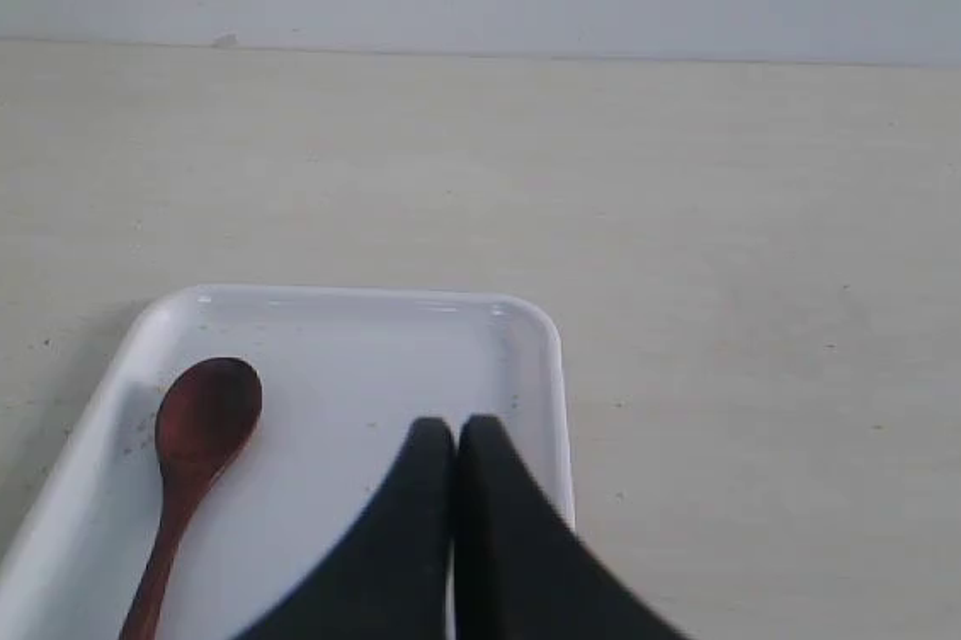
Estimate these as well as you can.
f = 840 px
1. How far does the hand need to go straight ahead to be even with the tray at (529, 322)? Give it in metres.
0.258 m in the pointing direction.
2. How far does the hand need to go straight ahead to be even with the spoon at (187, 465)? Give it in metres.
0.169 m in the pointing direction.
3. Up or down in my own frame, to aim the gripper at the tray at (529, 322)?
Move the gripper down.
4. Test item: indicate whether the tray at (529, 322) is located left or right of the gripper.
right
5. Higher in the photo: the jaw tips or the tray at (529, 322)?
In the photo, the tray at (529, 322) appears higher than the jaw tips.
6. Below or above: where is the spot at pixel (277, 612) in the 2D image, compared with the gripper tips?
The spot at pixel (277, 612) appears below the gripper tips in the 2D image.
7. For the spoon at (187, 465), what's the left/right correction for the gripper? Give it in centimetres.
10.3 cm left, approximately.
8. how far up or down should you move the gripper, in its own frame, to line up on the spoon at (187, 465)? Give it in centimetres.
It's 11.5 cm down.
